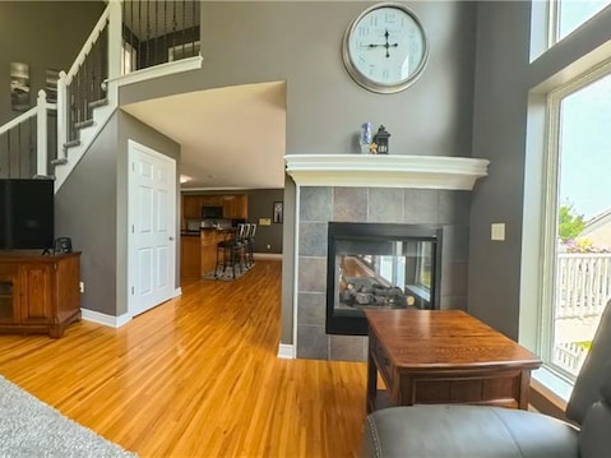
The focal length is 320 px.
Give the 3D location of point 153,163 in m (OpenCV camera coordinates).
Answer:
(-1.85, -0.79, 3.68)

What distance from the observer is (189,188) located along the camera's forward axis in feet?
30.3

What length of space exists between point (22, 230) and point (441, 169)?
3.76 meters

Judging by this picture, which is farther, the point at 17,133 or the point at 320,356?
the point at 17,133

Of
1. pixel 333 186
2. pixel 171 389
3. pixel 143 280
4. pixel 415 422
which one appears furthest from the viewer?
pixel 143 280

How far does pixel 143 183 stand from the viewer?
3.49m

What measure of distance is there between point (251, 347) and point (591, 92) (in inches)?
110

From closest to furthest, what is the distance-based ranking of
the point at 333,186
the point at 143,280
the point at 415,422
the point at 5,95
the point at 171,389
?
the point at 415,422 → the point at 171,389 → the point at 333,186 → the point at 143,280 → the point at 5,95

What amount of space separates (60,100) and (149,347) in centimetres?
294

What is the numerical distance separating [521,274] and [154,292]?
3.62m

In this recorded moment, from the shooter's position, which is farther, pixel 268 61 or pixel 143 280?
pixel 143 280

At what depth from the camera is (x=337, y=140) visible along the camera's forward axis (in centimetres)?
257

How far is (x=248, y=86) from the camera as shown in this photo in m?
2.63

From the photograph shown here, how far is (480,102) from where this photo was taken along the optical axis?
2.53 meters

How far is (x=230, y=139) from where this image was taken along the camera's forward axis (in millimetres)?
4065

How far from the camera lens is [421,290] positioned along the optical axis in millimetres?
2661

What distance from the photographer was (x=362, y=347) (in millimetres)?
2570

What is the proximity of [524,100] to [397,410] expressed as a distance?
2.02m

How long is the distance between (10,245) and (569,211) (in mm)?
4415

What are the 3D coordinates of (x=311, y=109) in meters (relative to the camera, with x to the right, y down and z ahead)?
(0.04, -0.97, 2.58)

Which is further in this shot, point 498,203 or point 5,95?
point 5,95

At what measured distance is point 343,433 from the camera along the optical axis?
1723 mm

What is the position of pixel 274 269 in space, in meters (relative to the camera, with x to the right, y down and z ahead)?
(-0.72, 0.91, 7.09)
